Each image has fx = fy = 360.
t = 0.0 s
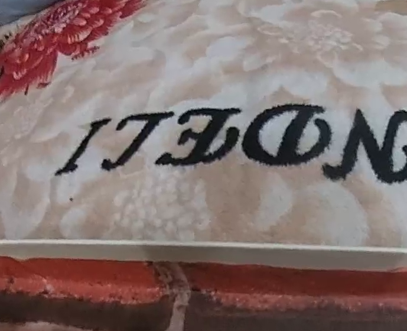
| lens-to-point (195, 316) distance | 14 cm. |
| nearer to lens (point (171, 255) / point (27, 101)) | Point (171, 255). |
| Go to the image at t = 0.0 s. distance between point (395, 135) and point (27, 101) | 31 cm. |
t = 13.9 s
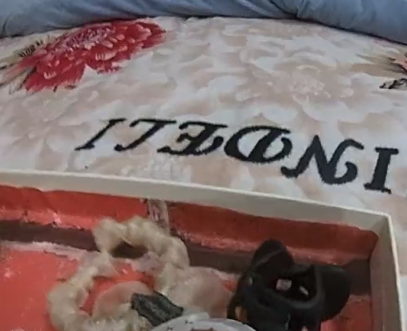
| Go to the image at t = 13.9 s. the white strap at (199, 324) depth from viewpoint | 11 cm. |
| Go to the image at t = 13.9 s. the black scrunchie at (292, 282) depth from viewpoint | 13 cm. |
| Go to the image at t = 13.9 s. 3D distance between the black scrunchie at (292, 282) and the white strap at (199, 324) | 4 cm. |
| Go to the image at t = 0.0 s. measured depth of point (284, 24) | 29 cm. |
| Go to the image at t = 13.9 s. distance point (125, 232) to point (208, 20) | 46 cm. |
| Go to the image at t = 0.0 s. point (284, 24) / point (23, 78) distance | 27 cm. |
